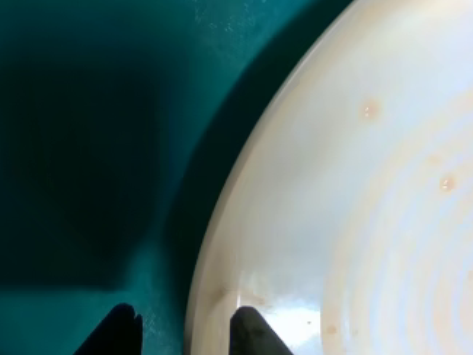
fingertip plane to the plate @ [427, 234]: 22 millimetres
horizontal and vertical end effector correction for the plate @ [427, 234]: 58 millimetres right, then 7 millimetres up
